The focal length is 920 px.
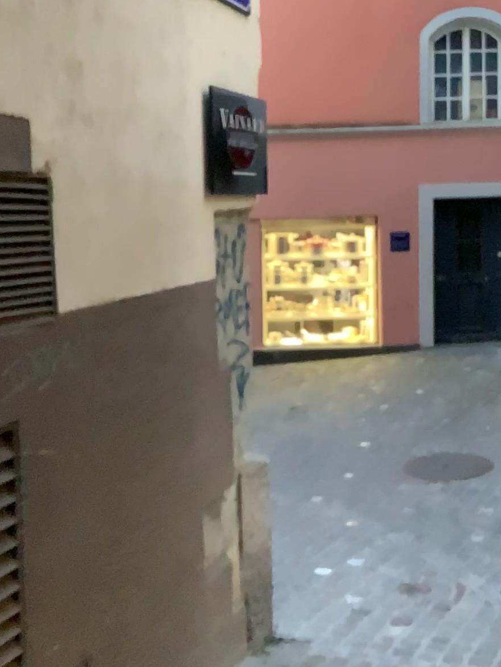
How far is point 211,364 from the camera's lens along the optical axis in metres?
3.59

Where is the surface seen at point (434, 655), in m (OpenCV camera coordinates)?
(0.77, 1.35, 3.96)

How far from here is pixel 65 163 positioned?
8.05 ft

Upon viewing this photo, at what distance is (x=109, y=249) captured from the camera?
2.70 meters

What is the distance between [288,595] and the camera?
4.60 meters

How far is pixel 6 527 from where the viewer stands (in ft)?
7.57

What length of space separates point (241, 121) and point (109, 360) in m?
1.32

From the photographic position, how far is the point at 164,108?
305cm

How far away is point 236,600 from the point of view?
12.7ft

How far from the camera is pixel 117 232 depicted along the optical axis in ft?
9.01

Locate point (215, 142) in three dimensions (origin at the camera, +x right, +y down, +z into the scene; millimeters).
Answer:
(-132, -725, 3452)

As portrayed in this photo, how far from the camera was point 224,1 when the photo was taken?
353 centimetres

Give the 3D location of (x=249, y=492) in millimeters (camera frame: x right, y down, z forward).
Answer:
(-3, 697, 4079)

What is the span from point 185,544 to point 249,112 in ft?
5.57
